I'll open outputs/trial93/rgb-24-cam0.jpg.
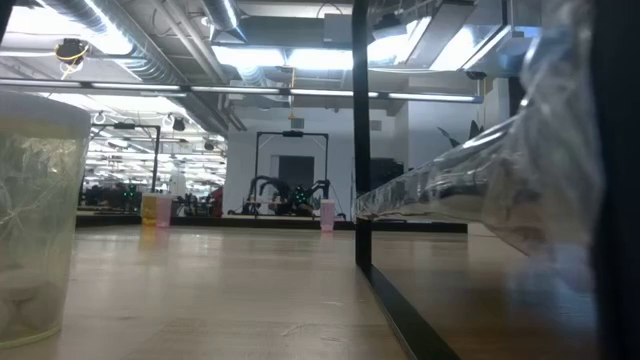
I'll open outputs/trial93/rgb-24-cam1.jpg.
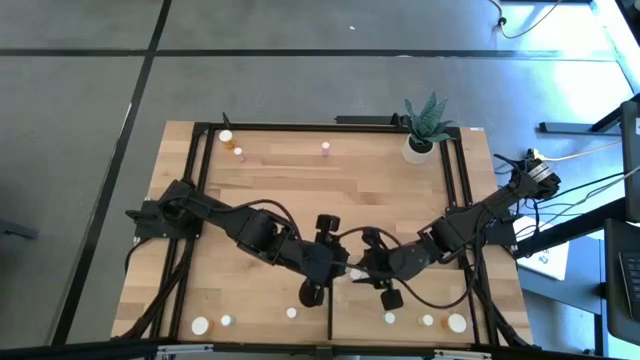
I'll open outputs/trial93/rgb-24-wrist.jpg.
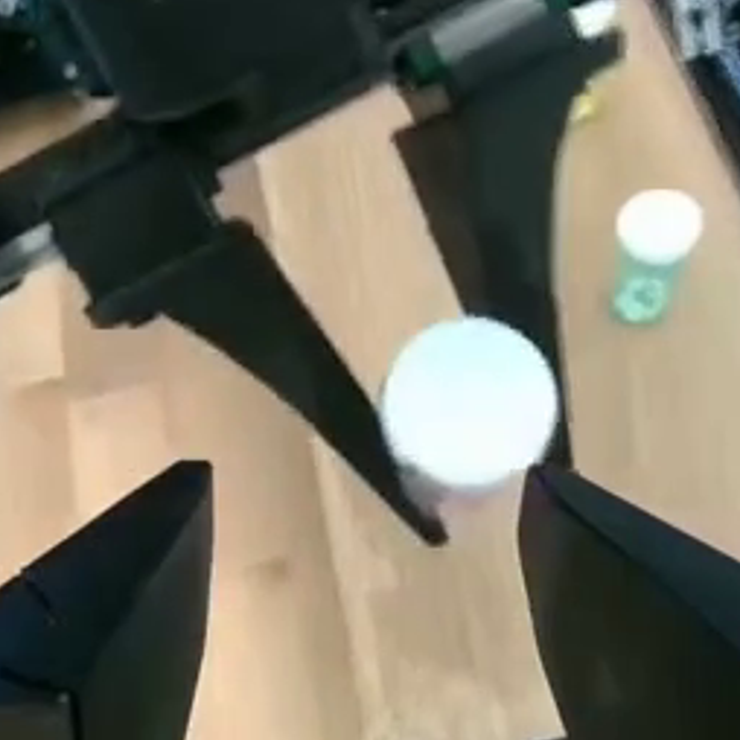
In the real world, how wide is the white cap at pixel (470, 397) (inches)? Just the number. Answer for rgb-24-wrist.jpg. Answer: 1.1
